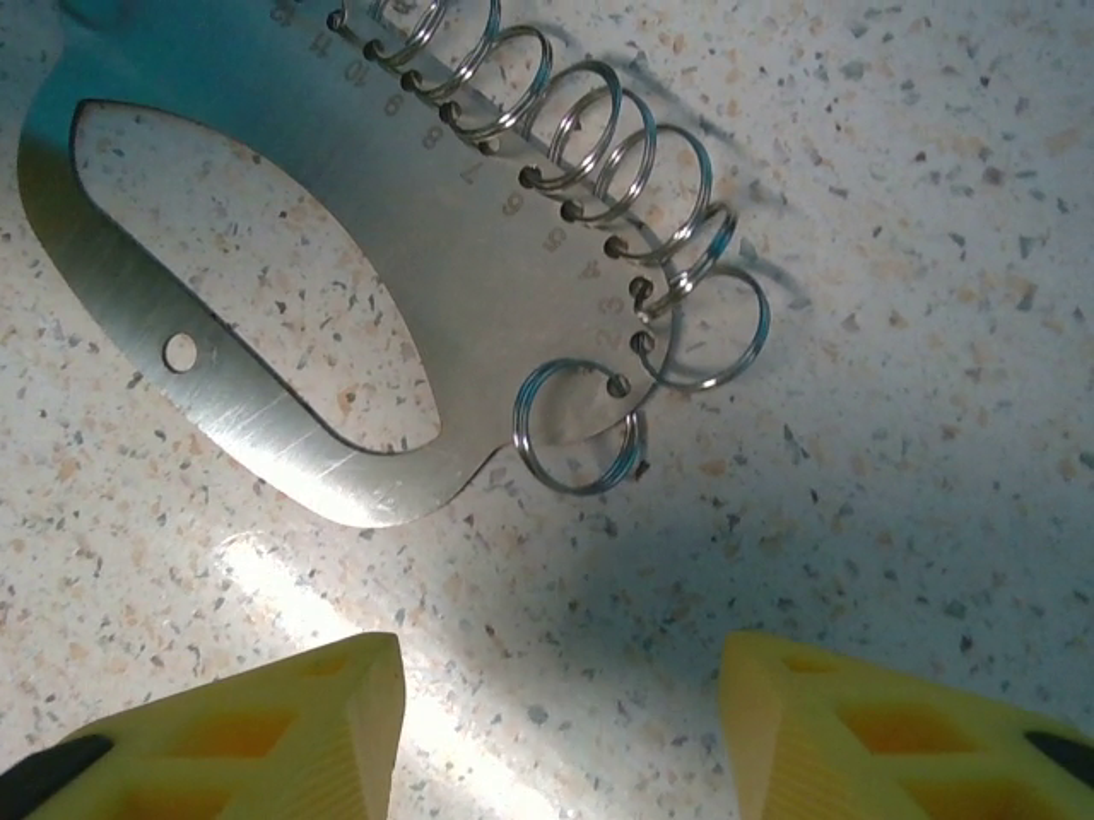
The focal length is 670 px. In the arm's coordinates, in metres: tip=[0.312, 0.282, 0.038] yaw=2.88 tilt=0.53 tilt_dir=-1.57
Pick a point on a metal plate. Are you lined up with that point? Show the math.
Metal plate: at (496, 298)
Where the gripper would land: (581, 619)
Gap right in the picture ≈ -0.015 m
Gap up in the picture ≈ 0.058 m
Picture right, in the arm's axes = (cos(yaw), sin(yaw)) = (cos(2.88), sin(2.88)) = (-0.966, 0.259)
Picture up, in the arm's axes = (-sin(yaw), cos(yaw)) = (-0.259, -0.966)
Move = gap right * picture right + gap up * picture up = -0.015 * (-0.966, 0.259) + 0.058 * (-0.259, -0.966) = (-0.001, -0.060) m
Goal = tip + move = (0.312, 0.282) + (-0.001, -0.060) = (0.311, 0.222) m
Length of the move = sqrt((-0.001)^2 + (-0.060)^2) = 0.060 m
Lined up (within 0.02 m)? 0.060 >= 0.02, so no
